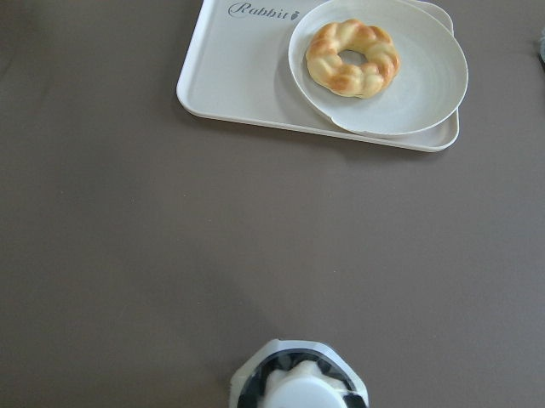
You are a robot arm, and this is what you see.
checking depth order, the spot at (162,177) or the spot at (509,73) nearer the camera?
[A] the spot at (162,177)
[B] the spot at (509,73)

A

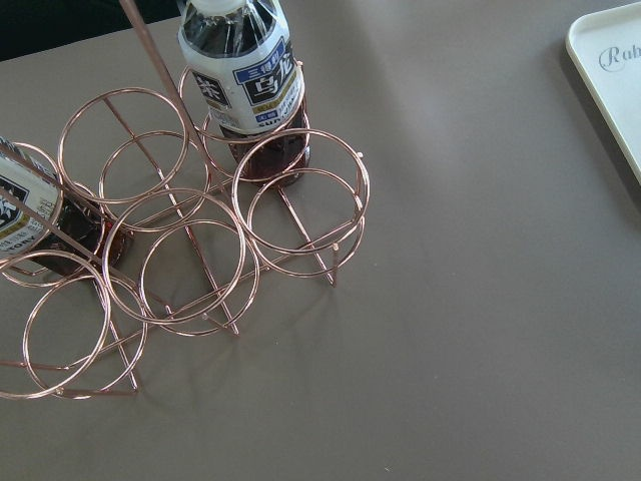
checking depth order, the spot at (43,191) or the spot at (250,416) nearer the camera?
[A] the spot at (43,191)
[B] the spot at (250,416)

A

